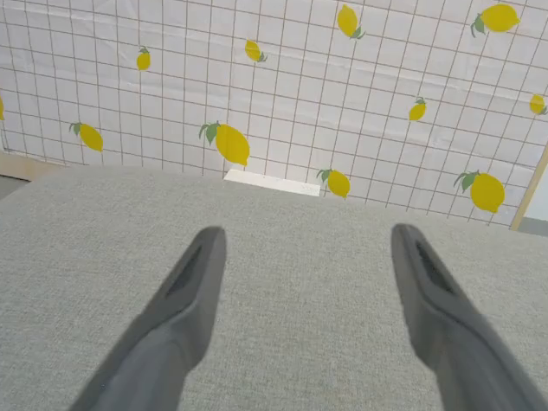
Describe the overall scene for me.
A flat, speckled grey surface fills most of the view, with nothing sitting in the middle of it. Behind it is a white backdrop with a dark grid and yellow lemons, and a flat white strip lies at its base. Two blurry grey gripper fingers reach in from the bottom.
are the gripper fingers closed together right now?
No, the two fingers are spread apart with a gap between them.
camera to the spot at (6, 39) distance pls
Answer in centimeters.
Approximately 90 centimetres
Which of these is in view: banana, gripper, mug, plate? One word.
Gripper
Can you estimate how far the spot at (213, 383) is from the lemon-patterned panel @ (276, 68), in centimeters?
Approximately 73 centimetres
